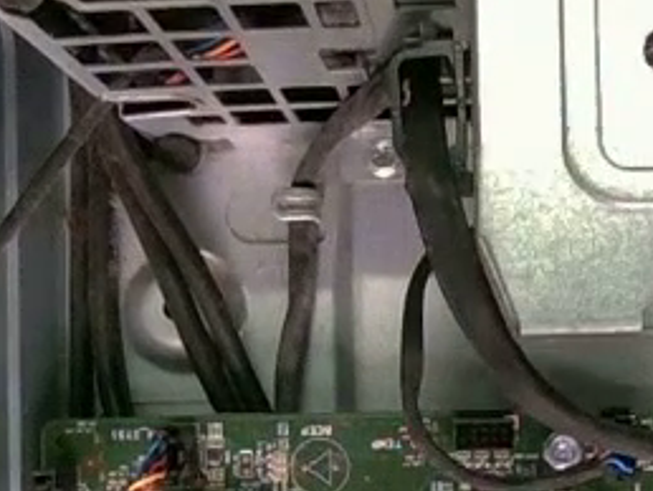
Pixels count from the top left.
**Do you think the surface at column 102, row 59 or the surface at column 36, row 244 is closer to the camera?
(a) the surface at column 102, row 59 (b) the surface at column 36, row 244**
a

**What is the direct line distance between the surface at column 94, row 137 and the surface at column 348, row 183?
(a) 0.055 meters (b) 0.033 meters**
a

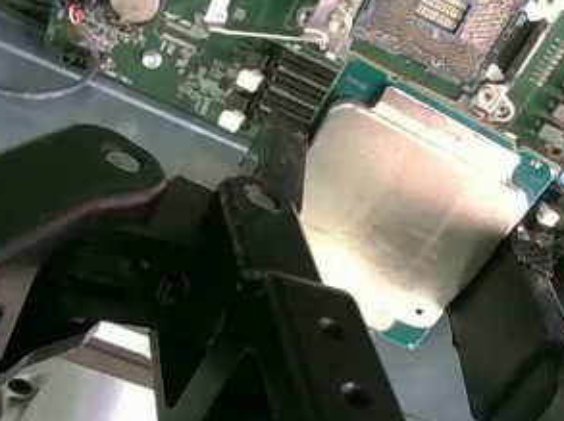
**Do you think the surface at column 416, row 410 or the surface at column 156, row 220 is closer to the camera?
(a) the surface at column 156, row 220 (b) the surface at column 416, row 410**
a

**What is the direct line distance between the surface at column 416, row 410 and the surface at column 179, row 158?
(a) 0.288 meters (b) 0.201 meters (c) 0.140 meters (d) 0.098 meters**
c

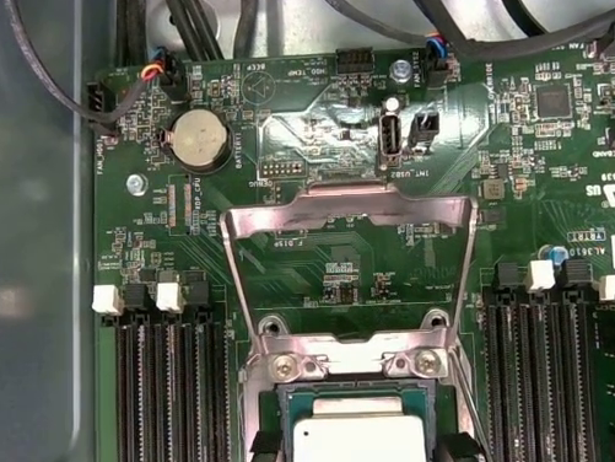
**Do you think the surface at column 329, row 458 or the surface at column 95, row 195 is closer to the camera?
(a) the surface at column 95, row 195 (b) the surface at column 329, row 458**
b

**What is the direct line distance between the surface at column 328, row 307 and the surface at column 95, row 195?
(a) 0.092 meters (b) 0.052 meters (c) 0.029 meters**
a

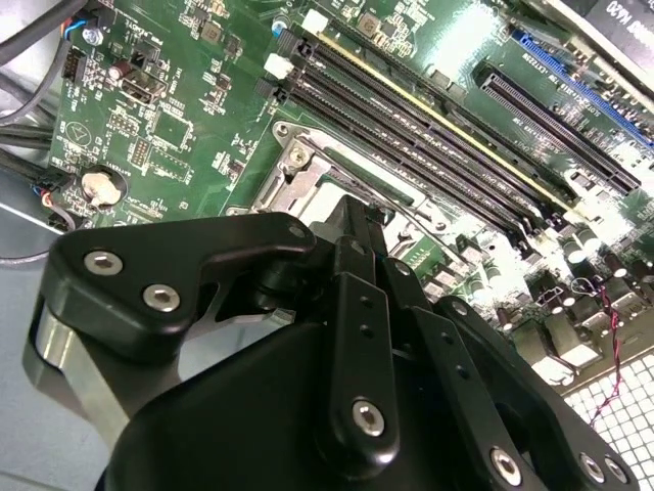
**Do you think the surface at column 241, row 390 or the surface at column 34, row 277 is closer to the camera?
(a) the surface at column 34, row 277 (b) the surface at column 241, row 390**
b

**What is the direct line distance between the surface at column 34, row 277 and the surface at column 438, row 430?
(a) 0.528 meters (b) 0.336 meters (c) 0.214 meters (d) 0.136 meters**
c

